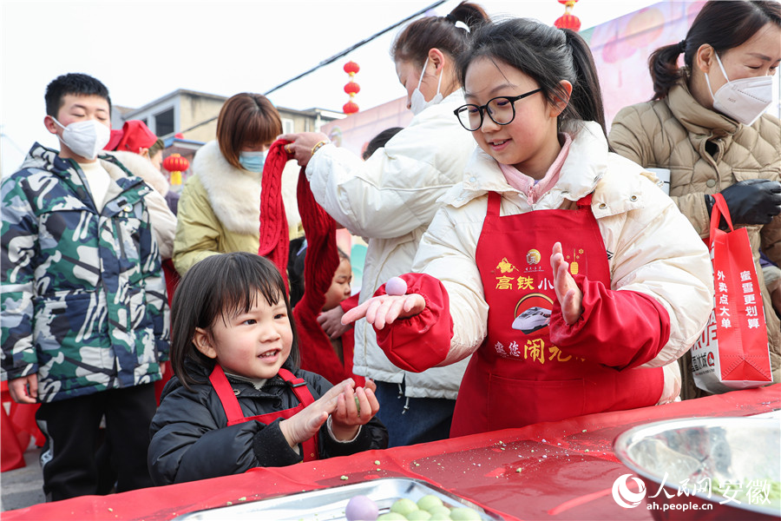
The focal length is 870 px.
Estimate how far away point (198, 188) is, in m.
3.04
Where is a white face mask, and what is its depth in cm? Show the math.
Pixel: (743, 96)
Edges: (710, 92), (772, 100)
Size in the image = √((772 − 710)² + (100 − 92)²) = 63 px
Real size ≈ 16.0 cm
Depth = focal length × real size ÷ size in the image = 870 × 16.0 ÷ 63 = 221.0 cm
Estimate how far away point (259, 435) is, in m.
1.62
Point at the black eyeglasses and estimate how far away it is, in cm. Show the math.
Pixel: (493, 110)
Edges: (458, 121), (541, 89)
Size in the image = √((541 − 458)² + (121 − 89)²) = 89 px
Real size ≈ 17.7 cm
Depth = focal length × real size ÷ size in the image = 870 × 17.7 ÷ 89 = 173.0 cm
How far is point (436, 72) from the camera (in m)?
2.27
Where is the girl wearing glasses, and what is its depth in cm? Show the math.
Pixel: (545, 252)
Edges: (531, 23), (559, 418)
Size in the image = √((559 − 531)² + (418 − 23)²) = 396 px
Real size ≈ 77.5 cm
Depth = focal length × real size ÷ size in the image = 870 × 77.5 ÷ 396 = 170.3 cm
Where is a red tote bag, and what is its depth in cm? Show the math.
Pixel: (731, 315)
Edges: (719, 194), (733, 388)
Size in the image = √((733 − 719)² + (388 − 194)²) = 195 px
Real size ≈ 44.5 cm
Depth = focal length × real size ÷ size in the image = 870 × 44.5 ÷ 195 = 198.5 cm
